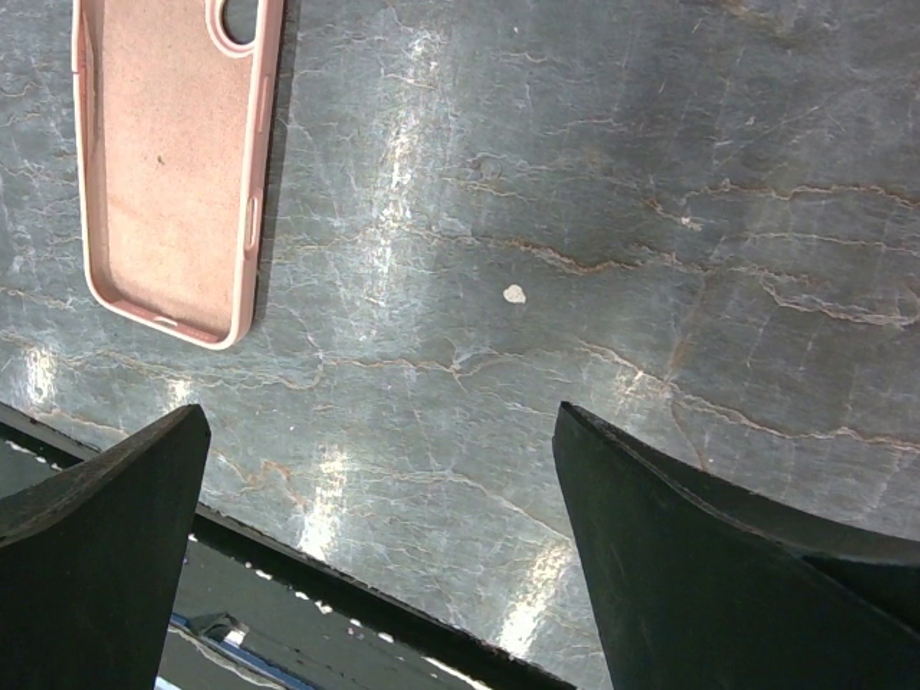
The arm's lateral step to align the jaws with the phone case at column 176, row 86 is 7.1 centimeters to the left.
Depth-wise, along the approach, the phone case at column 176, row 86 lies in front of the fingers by 12.8 centimeters.
